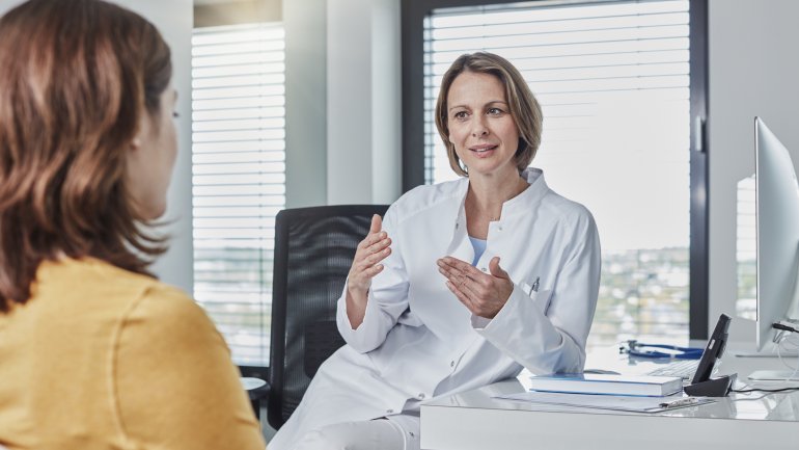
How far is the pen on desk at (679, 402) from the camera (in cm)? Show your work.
Endpoints: (660, 407), (698, 398)
Physical size ≈ 6.0 cm
Apparent size = sqrt((698 - 660)^2 + (407 - 398)^2) = 39 px
Focal length ≈ 910 px
Distance = focal length * physical size / apparent size = 910 * 6.0 / 39 = 140.0 cm
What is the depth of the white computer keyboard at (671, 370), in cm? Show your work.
Endpoints: (649, 371), (695, 371)
Physical size ≈ 9.8 cm
Apparent size = 695 - 649 = 46 px
Distance = focal length * physical size / apparent size = 910 * 9.8 / 46 = 193.9 cm
